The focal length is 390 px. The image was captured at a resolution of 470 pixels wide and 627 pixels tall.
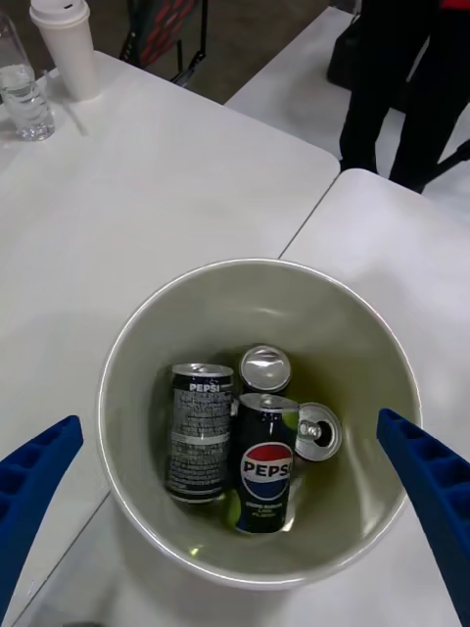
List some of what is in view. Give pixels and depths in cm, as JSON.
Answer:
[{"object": "can", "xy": [265, 367], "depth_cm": 36.1}]

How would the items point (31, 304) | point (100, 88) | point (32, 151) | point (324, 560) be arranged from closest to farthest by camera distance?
1. point (324, 560)
2. point (31, 304)
3. point (32, 151)
4. point (100, 88)

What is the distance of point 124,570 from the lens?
38.6cm

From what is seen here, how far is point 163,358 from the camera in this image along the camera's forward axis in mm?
323

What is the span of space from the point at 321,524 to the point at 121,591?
234mm

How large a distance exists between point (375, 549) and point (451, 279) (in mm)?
378

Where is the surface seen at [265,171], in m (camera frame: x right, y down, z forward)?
(0.054, -0.242, 0.647)

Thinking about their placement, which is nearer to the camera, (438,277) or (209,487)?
(209,487)

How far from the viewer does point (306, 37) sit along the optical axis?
2.29 metres

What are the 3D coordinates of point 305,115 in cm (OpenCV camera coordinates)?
(36.9, -102.4, 195.3)

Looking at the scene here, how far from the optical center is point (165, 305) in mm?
283

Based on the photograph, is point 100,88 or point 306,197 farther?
point 100,88

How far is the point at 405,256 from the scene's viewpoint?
57.6 cm

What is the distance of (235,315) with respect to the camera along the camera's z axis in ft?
1.10

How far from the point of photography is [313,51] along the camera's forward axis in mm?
2216

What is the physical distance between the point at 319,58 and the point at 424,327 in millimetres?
2247

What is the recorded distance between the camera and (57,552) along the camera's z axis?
1.282 ft

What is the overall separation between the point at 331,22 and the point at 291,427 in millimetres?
2868
